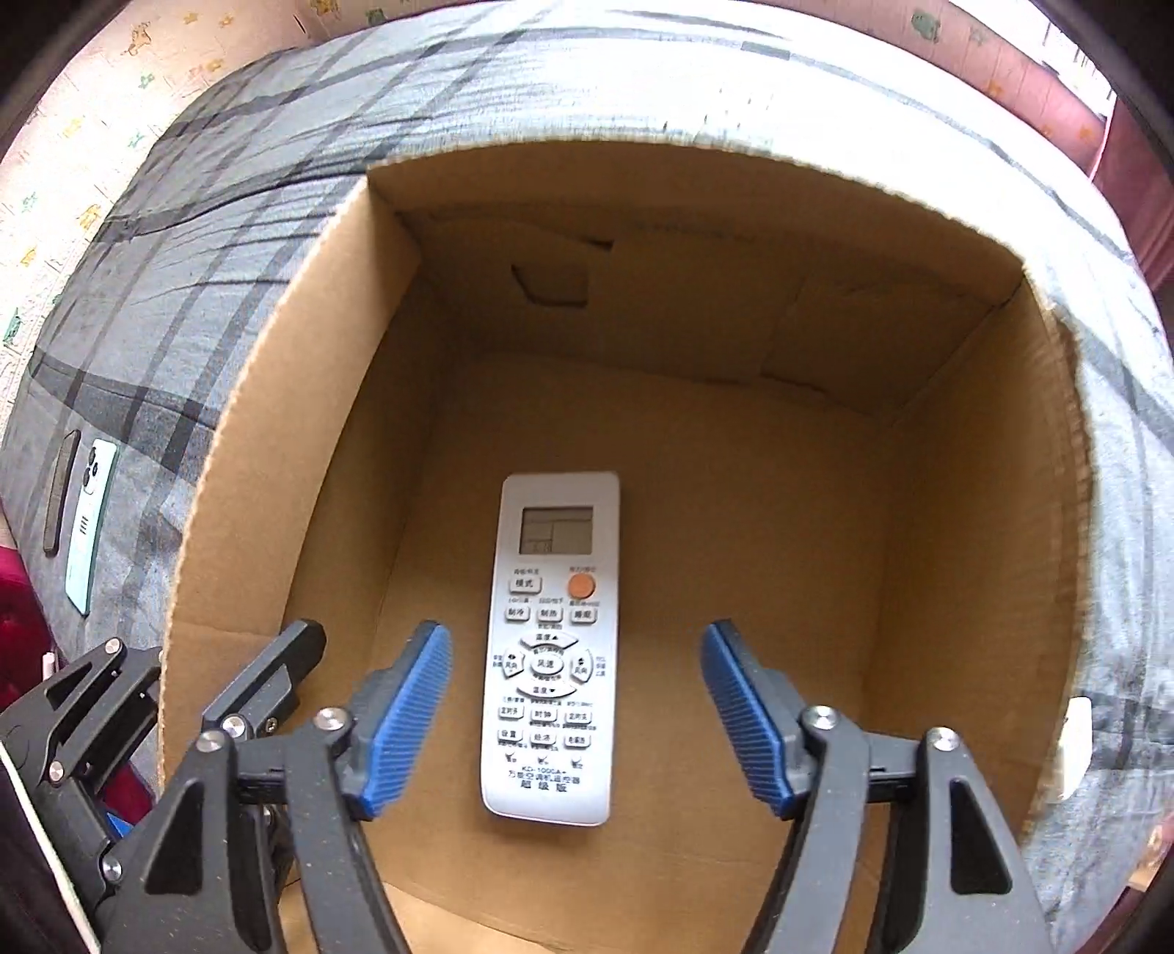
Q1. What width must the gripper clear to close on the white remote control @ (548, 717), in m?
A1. 0.046

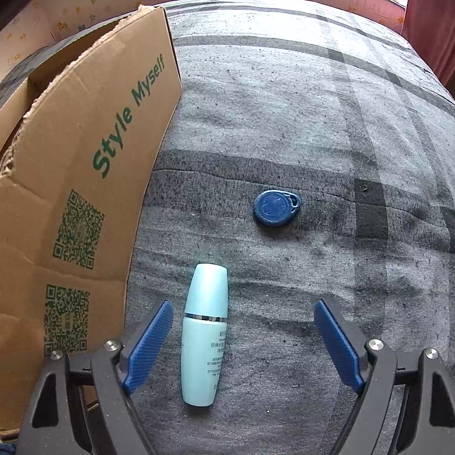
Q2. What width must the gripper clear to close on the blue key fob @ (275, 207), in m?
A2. 0.032

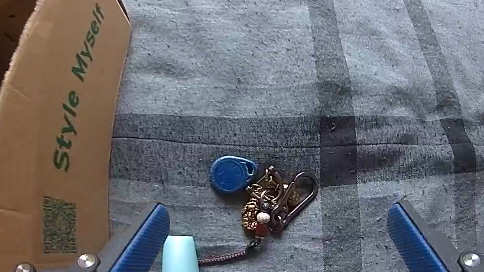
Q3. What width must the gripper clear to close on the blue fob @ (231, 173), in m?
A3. 0.030

